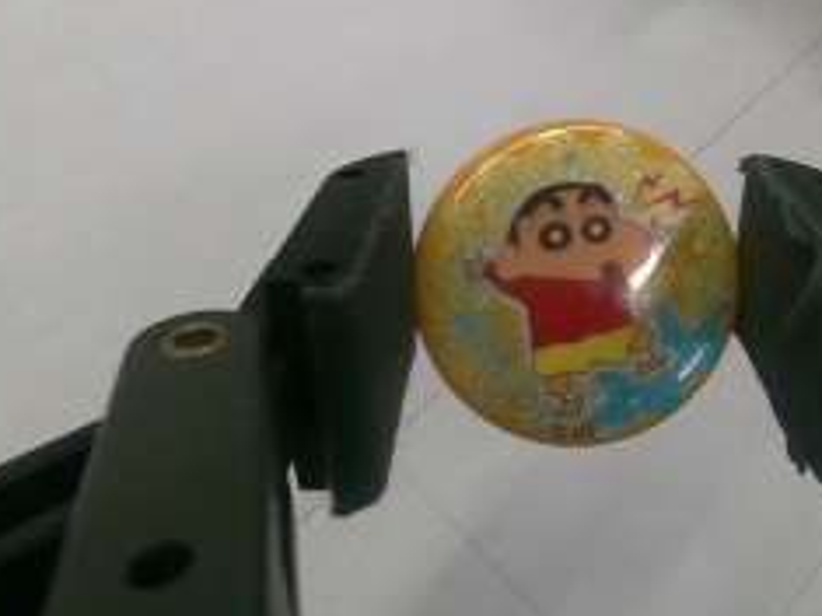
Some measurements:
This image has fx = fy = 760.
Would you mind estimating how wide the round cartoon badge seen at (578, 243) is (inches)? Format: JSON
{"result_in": 1.6}
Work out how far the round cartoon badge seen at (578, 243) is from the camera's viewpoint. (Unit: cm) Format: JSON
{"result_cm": 9.2}
